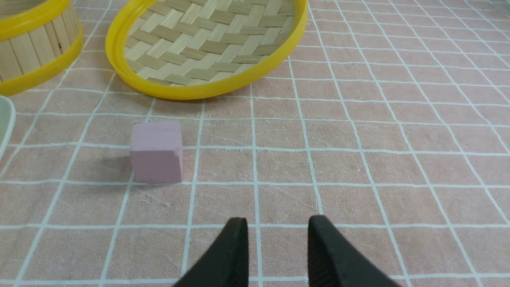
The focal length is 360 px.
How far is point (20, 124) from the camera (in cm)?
31.5
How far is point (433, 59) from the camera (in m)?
0.454
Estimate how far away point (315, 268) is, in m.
0.104
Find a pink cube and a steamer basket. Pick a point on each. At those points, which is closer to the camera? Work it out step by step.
Pink cube: pixel (156, 148), depth ≈ 25.4 cm
Steamer basket: pixel (192, 48), depth ≈ 40.5 cm
Comparison: 25.4 < 40.5
Answer: pink cube
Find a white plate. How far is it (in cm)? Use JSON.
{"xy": [8, 111], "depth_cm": 28.6}
